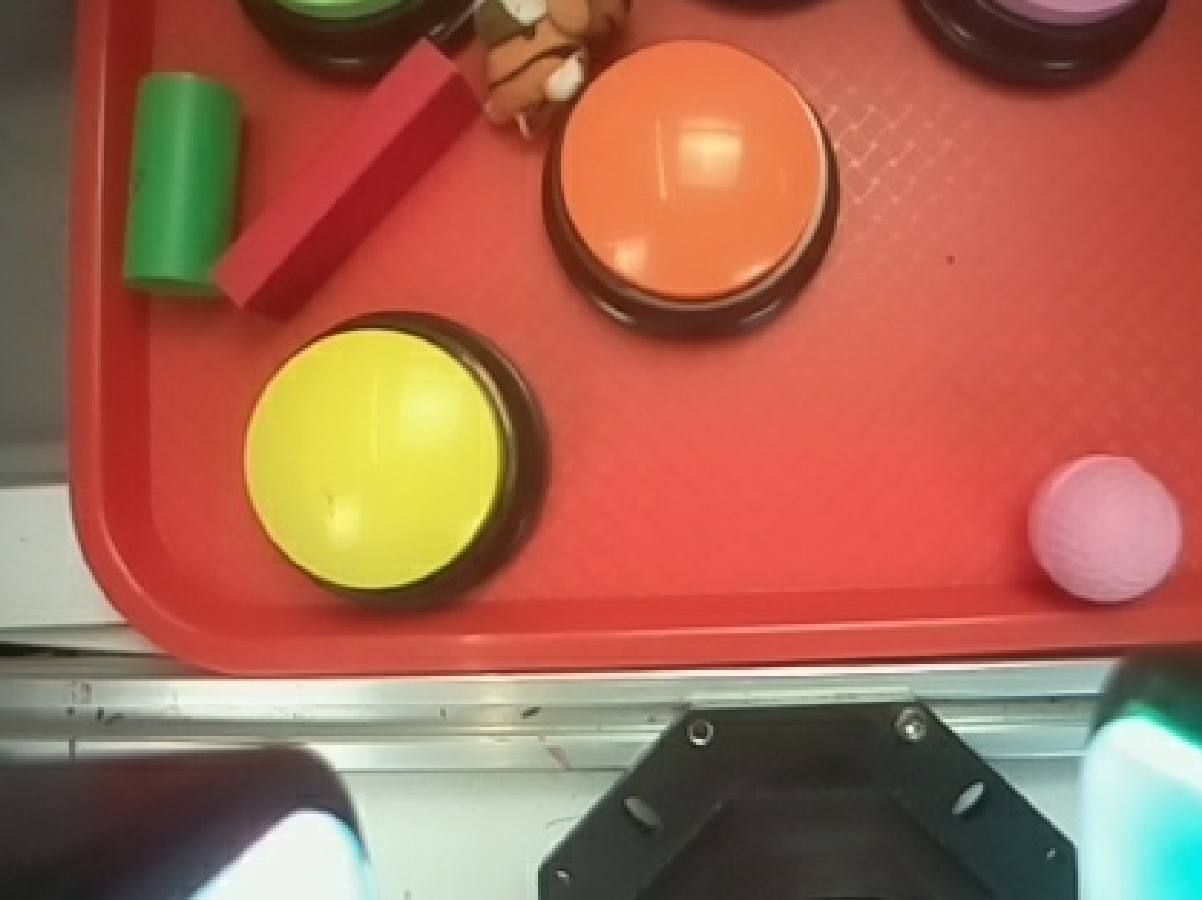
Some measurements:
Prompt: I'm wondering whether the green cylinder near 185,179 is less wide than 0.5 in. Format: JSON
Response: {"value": false}

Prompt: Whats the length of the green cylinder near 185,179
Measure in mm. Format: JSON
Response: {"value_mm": 62}

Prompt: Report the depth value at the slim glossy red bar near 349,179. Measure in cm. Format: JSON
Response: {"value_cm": 25.7}

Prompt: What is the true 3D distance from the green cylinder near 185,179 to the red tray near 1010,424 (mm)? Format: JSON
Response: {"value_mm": 249}

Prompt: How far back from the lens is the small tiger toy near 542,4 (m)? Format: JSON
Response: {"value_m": 0.258}

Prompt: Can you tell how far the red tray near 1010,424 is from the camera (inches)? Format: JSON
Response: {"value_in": 11.3}

